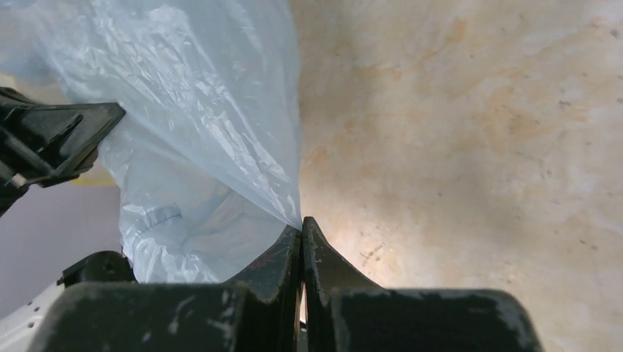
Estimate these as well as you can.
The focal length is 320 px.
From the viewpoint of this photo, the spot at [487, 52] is 8.5 inches away.
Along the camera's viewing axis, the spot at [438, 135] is 9.4 inches out.
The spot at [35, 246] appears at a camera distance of 25.2 inches.
